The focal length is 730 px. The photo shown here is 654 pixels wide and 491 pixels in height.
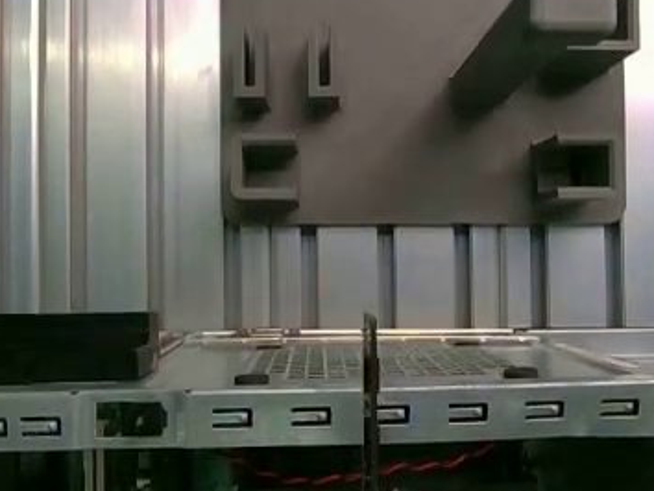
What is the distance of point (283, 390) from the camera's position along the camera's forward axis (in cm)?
20.6

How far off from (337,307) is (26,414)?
7.66 inches

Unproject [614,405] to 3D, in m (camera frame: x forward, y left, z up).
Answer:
(0.207, -0.082, -0.046)

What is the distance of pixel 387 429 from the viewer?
0.205 meters

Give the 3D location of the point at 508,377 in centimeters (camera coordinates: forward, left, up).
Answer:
(22.0, -5.5, -4.0)

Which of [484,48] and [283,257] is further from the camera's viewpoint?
[283,257]

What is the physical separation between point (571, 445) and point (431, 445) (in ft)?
0.393

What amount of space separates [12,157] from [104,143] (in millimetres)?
48

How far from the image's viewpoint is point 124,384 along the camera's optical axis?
0.701 feet

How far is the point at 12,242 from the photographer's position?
1.227 feet

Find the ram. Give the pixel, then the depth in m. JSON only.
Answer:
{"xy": [368, 395], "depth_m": 0.185}

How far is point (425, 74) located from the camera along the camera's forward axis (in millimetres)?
375

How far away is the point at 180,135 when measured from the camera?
1.236 feet

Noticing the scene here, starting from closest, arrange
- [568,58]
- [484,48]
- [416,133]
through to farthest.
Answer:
[484,48] < [568,58] < [416,133]

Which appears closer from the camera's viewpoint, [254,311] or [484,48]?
[484,48]

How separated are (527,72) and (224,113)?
152 millimetres

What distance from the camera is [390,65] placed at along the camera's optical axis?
0.375 metres

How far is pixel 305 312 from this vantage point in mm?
377
